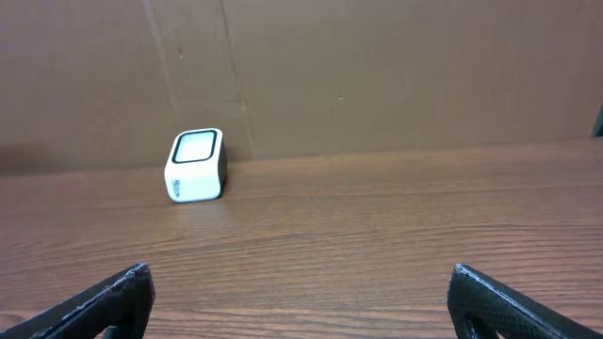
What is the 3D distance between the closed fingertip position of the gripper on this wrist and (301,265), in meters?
0.274

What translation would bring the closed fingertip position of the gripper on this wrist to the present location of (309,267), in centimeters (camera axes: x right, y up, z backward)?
(1.3, -8.0, -25.7)

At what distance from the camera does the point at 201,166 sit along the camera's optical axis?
0.498 m

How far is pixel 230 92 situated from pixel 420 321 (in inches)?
19.63

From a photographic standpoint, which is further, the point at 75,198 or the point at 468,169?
the point at 75,198

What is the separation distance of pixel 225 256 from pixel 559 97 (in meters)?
0.646

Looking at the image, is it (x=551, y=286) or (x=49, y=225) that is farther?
(x=49, y=225)

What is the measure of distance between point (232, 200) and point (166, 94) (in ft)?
0.903

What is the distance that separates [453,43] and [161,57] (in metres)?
0.537

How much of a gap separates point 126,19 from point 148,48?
59 mm

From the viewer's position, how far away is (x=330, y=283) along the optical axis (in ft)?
1.072

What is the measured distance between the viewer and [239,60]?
0.573 meters

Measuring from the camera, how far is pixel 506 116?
1.905 ft

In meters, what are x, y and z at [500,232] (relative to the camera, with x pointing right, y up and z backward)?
(0.248, -0.079, -0.372)

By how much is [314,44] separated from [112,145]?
0.491m

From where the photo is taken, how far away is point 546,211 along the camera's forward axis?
399 millimetres

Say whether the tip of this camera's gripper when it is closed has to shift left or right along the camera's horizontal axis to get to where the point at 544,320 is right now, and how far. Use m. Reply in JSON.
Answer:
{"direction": "right", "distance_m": 0.049}

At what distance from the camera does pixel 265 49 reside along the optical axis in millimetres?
561

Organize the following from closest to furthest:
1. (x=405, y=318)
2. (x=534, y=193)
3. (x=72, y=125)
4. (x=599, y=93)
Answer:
(x=405, y=318), (x=534, y=193), (x=599, y=93), (x=72, y=125)

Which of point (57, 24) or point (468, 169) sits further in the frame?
point (57, 24)

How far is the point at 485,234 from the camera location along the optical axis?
37.0cm

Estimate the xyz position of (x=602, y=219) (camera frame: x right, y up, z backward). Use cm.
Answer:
(37.4, -6.4, -37.3)

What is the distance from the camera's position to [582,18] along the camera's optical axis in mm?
502

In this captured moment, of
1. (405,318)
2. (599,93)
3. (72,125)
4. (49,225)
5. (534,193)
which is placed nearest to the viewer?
(405,318)

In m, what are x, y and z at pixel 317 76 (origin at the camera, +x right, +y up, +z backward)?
(0.034, 0.172, -0.575)

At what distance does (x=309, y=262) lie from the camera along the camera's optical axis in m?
0.359

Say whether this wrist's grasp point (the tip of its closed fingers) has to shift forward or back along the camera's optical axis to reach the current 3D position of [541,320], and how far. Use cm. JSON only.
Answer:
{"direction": "back", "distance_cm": 3.4}
